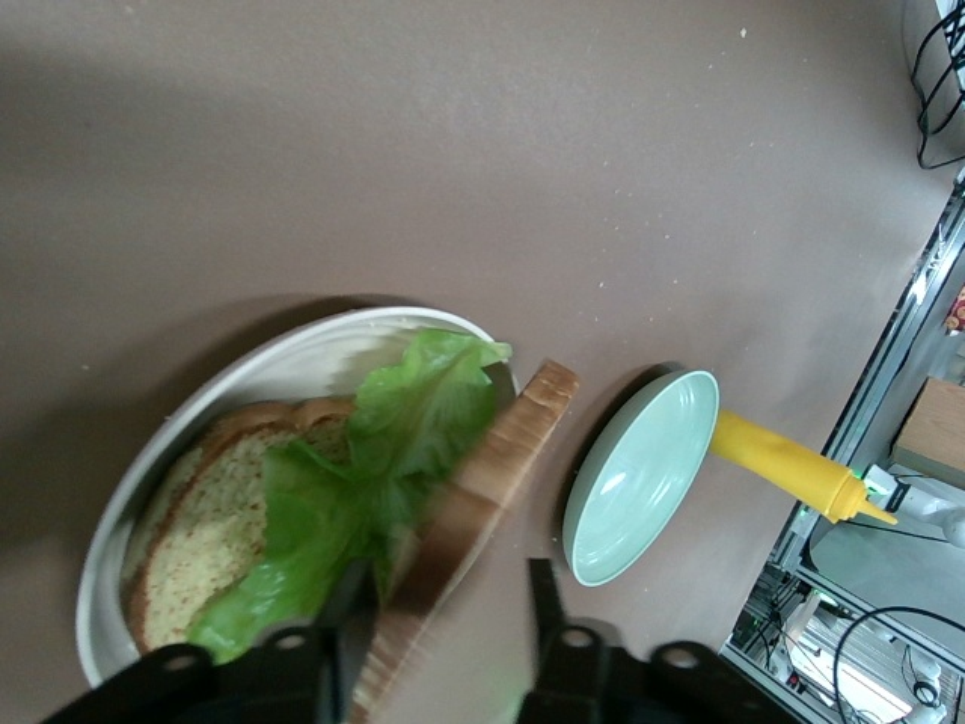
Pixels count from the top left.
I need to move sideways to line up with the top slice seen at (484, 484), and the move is 0.9 centimeters to the right.
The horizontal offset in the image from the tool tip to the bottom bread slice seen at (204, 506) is 8.8 centimeters to the left.
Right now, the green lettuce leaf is 8.6 centimeters from the gripper tips.
